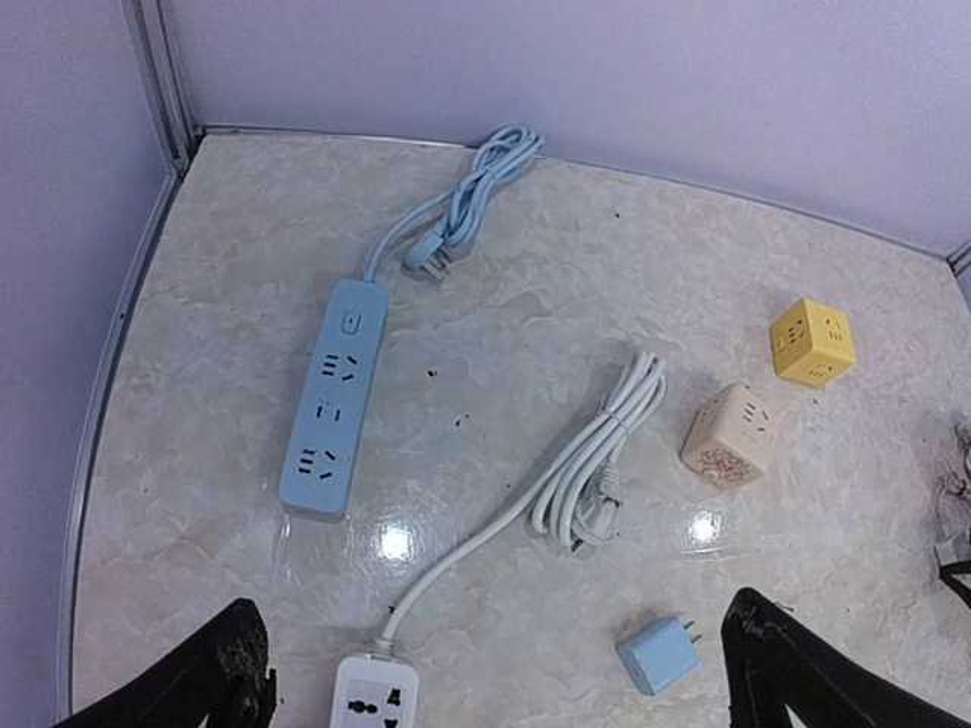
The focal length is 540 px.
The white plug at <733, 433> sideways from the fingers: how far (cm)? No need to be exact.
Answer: Right 18 centimetres
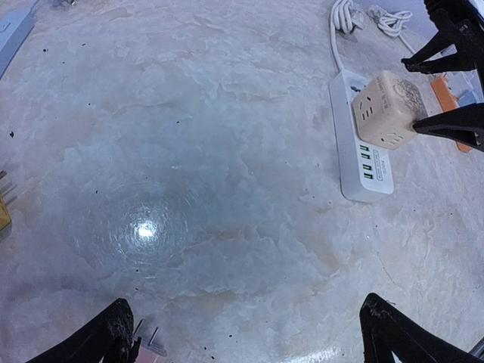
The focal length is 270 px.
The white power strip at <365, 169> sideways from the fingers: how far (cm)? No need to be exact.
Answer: Right 12 centimetres
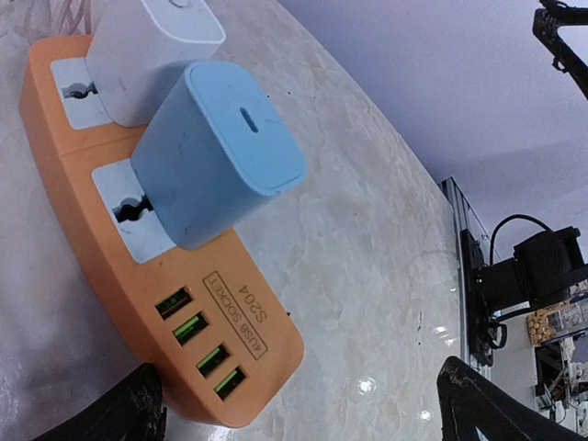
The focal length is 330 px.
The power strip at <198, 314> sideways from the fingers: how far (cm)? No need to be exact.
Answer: Left 3 centimetres
